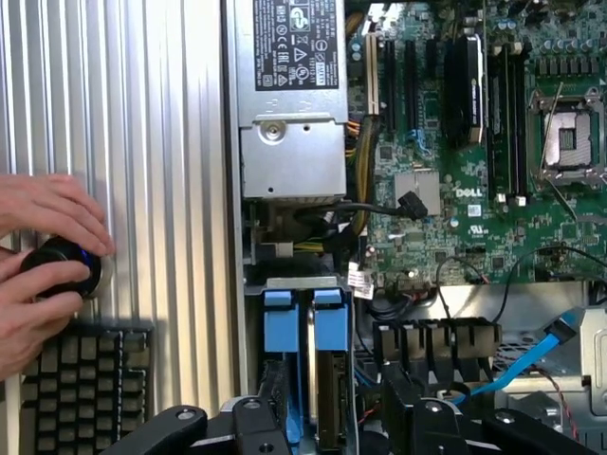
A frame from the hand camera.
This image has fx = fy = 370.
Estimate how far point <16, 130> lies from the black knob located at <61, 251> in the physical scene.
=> 15.6 centimeters
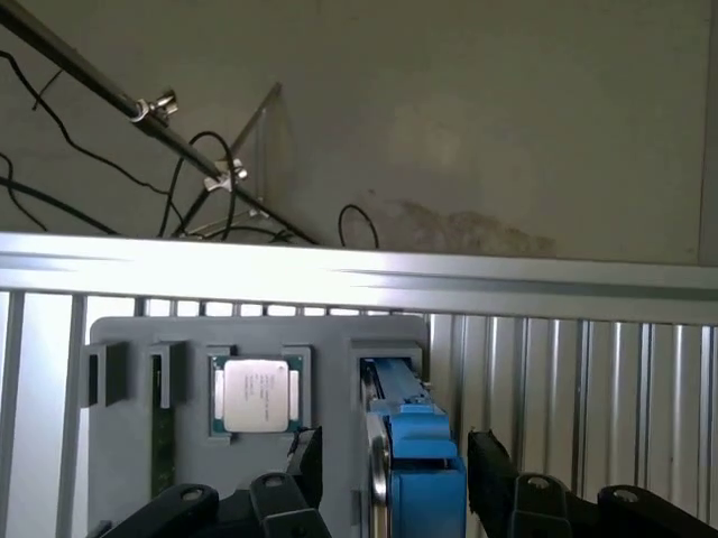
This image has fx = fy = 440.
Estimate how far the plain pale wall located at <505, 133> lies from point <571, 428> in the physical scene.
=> 102.8 centimeters
